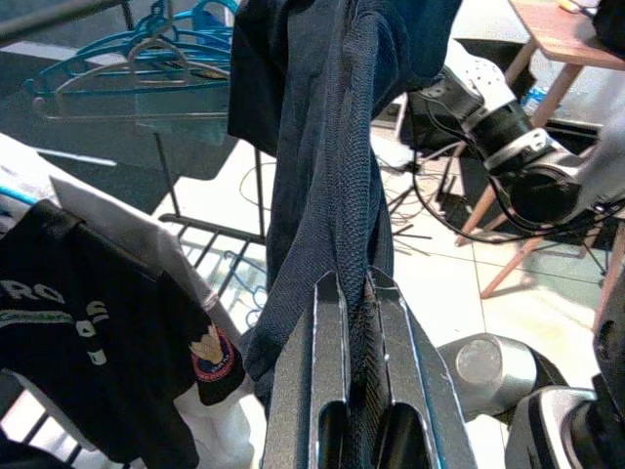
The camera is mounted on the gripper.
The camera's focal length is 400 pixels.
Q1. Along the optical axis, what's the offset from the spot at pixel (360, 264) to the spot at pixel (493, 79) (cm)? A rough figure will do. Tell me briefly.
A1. The gap is 30 centimetres.

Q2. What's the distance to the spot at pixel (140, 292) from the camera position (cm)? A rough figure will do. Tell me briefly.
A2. Roughly 37 centimetres from the viewpoint.

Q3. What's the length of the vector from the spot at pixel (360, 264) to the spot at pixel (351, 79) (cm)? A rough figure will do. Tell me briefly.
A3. Straight line: 5 centimetres.

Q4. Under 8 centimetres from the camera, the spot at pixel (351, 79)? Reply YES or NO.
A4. NO

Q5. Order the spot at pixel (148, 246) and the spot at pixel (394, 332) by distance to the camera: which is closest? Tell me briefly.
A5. The spot at pixel (394, 332).

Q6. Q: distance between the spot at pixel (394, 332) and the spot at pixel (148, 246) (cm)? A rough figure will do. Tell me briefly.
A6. Somewhere around 33 centimetres.

